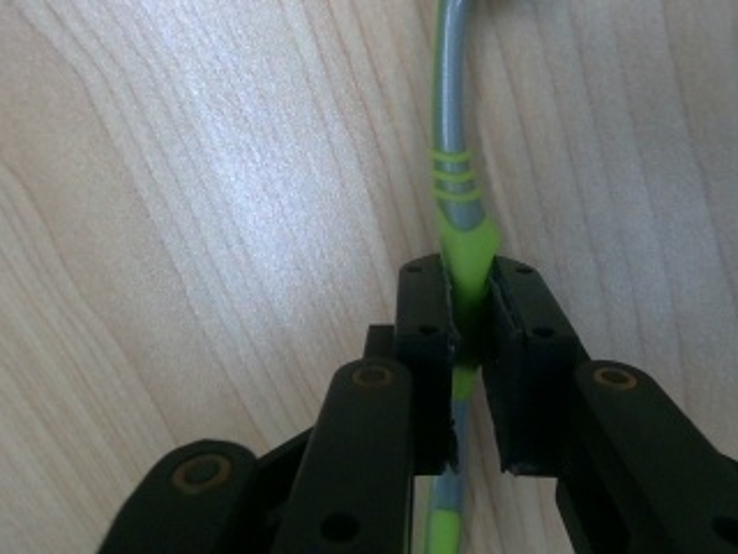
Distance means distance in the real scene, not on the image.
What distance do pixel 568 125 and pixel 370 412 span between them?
6.8 centimetres

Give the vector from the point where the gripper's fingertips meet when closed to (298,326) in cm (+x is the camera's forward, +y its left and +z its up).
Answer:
(0.3, 3.5, -0.5)

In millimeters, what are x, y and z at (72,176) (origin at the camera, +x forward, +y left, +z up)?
(106, 59, 20)

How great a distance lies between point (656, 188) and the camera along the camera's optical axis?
3.87 inches

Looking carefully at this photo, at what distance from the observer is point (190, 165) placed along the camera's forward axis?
0.103m

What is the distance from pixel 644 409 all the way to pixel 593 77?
0.064 m

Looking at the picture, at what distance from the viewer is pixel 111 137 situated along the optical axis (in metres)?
0.103

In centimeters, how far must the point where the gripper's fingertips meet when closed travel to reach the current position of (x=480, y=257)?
2.9

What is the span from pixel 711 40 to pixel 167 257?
11.7 centimetres

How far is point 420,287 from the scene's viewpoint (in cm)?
8.3

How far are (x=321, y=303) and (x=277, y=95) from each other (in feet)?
0.143

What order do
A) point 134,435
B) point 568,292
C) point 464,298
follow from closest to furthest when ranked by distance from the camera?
point 464,298, point 568,292, point 134,435

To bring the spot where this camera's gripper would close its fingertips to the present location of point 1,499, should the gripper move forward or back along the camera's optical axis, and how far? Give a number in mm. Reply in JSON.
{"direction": "forward", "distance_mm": 26}

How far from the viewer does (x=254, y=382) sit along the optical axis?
12.0 cm

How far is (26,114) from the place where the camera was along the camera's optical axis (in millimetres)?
102

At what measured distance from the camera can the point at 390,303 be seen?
11.1cm

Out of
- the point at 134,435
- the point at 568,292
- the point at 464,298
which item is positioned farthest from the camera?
the point at 134,435

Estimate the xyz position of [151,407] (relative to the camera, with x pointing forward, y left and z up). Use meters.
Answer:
(0.125, 0.052, -0.031)

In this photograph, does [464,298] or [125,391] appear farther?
[125,391]

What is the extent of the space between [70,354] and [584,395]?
11.2 centimetres

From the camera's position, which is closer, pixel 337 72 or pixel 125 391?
pixel 337 72

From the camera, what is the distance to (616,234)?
4.02 inches

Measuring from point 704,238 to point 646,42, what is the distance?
43 mm

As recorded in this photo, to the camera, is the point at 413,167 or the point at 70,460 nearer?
the point at 413,167

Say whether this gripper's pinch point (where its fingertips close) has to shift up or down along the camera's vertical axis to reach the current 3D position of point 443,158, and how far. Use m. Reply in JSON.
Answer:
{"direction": "up", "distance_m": 0.027}

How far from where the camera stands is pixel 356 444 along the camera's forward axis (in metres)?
0.060

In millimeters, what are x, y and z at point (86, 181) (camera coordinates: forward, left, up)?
(106, 57, 19)
